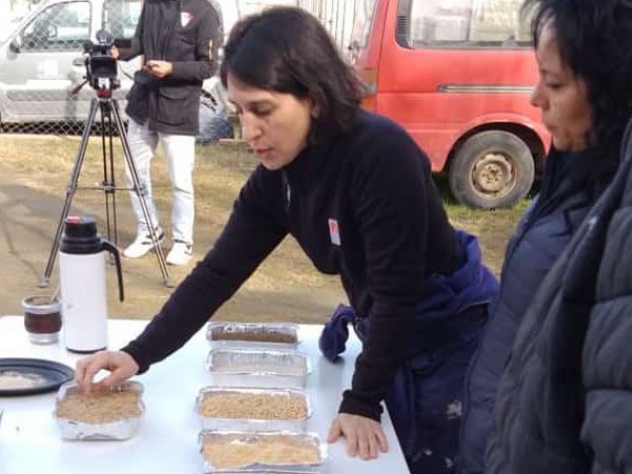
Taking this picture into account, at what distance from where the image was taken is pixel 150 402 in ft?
5.96

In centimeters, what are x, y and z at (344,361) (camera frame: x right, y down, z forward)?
(6, 27, 207)

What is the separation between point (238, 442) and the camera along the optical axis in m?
1.58

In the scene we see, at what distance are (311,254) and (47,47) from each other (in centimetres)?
712

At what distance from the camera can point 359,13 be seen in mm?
6826

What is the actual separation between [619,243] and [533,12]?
3.03ft

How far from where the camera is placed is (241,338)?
6.87ft

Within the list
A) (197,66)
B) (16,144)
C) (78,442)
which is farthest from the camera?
(16,144)

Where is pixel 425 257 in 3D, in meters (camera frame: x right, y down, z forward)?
(0.20, 0.04, 1.79)

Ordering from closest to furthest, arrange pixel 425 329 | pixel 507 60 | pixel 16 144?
pixel 425 329 → pixel 507 60 → pixel 16 144

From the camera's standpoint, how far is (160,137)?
202 inches

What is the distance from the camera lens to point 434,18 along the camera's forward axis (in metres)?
6.32

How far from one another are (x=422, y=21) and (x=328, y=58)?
4711mm

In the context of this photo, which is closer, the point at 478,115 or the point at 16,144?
the point at 478,115

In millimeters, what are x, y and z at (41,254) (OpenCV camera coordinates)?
(-1607, 102, 5520)

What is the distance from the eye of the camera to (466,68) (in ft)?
20.7

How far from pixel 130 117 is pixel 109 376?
3.44 m

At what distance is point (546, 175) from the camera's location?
165 cm

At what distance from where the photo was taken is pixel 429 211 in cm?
183

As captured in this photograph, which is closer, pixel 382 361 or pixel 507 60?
pixel 382 361

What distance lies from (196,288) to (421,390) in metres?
0.51

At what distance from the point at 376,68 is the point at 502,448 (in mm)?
5462

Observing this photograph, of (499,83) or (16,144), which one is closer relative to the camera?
(499,83)
